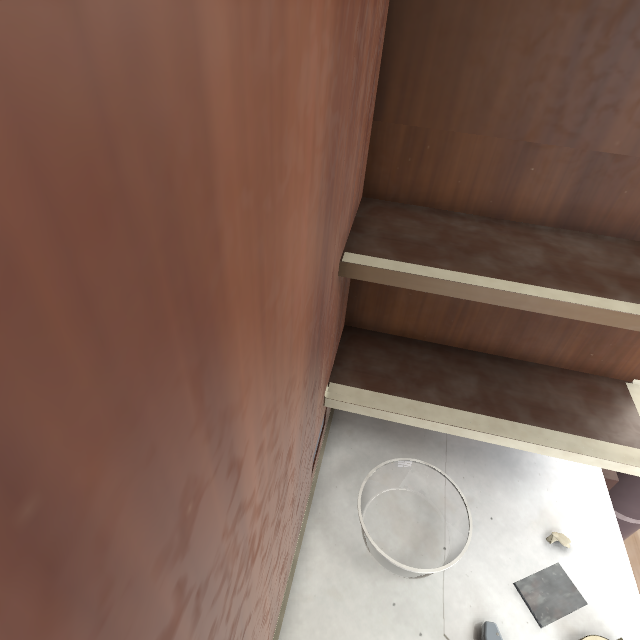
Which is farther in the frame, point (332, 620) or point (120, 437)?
point (332, 620)

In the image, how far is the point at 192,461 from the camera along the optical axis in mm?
172

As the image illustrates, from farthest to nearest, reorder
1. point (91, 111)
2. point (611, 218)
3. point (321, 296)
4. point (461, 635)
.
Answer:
point (461, 635) → point (611, 218) → point (321, 296) → point (91, 111)

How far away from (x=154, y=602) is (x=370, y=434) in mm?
888

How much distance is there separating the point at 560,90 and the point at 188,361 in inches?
25.69

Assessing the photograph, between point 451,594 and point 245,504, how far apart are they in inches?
26.61

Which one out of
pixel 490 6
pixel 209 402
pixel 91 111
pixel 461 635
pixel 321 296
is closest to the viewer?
pixel 91 111

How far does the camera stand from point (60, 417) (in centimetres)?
8.9

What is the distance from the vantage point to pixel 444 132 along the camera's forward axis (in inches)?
25.21

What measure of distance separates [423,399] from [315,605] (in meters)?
0.41

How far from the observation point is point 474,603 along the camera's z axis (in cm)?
76.3

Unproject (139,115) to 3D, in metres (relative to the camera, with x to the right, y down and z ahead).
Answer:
(-0.041, -0.046, 0.096)

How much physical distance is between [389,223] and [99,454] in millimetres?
614

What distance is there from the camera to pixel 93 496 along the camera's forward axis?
0.11 meters

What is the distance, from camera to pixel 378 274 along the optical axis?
579mm

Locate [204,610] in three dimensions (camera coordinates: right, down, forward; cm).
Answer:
(-6.4, 16.1, 23.6)

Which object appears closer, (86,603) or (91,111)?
(91,111)

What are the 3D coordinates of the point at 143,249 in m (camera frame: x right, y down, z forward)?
(-0.045, -0.018, 0.108)

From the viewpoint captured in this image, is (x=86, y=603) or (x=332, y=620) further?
(x=332, y=620)

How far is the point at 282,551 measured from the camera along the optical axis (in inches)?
23.00

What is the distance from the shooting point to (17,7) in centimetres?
6.3

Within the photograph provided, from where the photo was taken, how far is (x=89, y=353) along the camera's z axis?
0.10 metres

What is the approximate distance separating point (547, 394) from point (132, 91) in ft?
2.92
